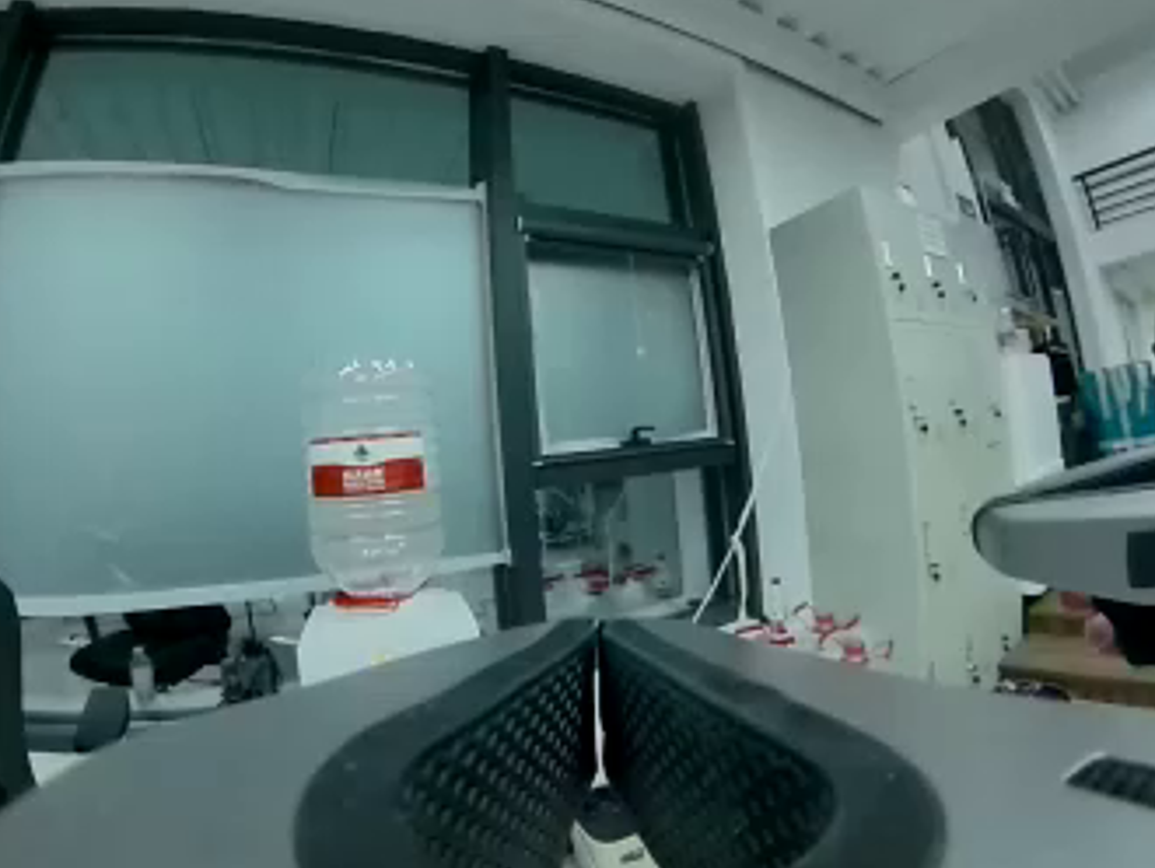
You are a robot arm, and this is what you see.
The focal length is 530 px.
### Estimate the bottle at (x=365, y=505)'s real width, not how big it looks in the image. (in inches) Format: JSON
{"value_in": 8.1}

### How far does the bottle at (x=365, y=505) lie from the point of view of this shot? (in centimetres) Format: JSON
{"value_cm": 78.5}

